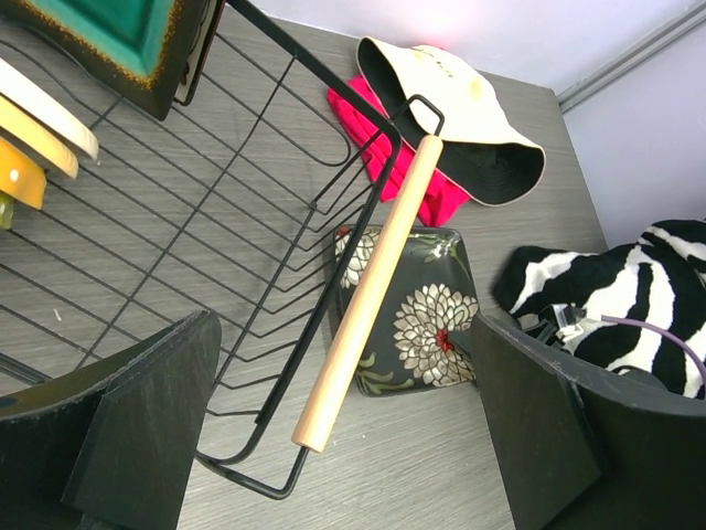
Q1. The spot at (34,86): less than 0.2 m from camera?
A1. No

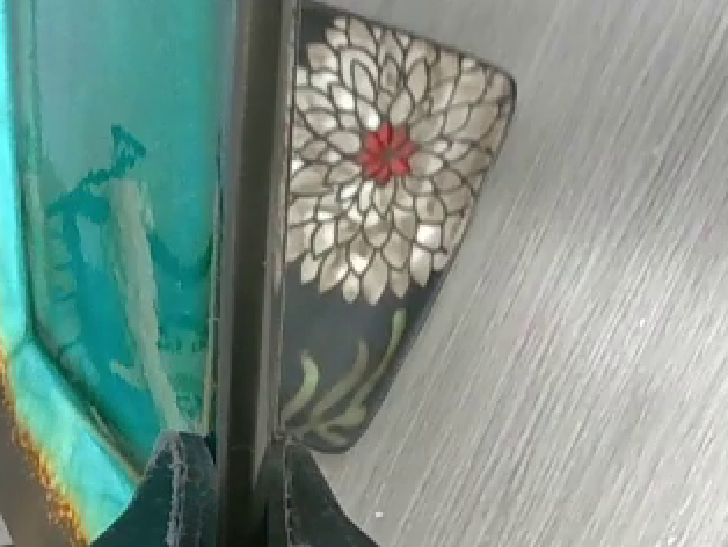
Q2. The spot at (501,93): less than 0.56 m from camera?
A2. Yes

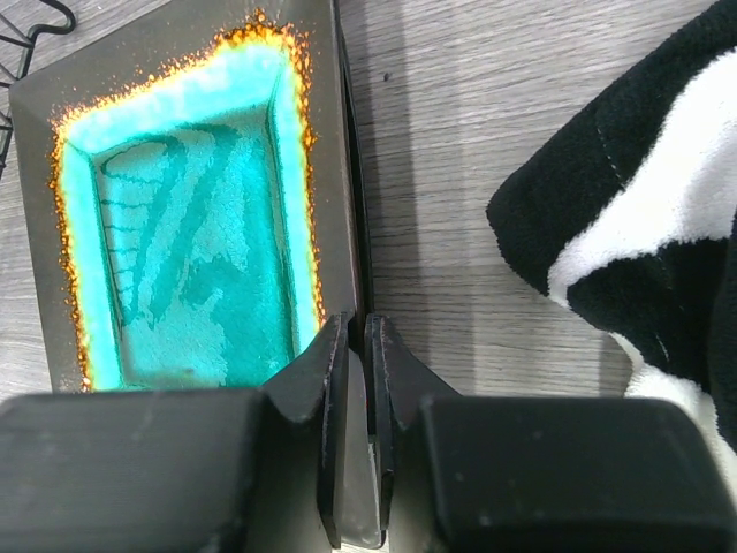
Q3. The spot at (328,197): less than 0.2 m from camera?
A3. Yes

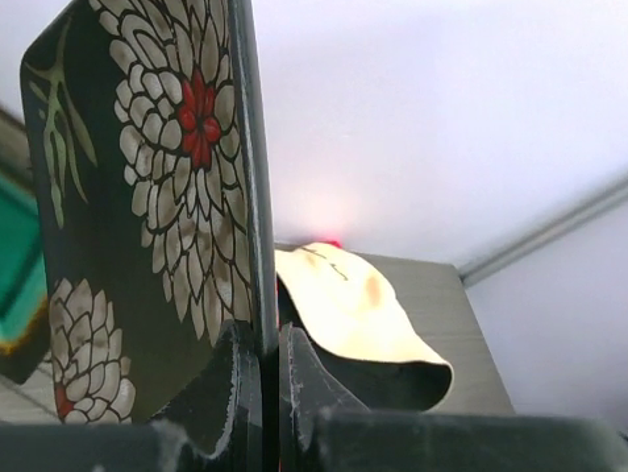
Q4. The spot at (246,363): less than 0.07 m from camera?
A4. No

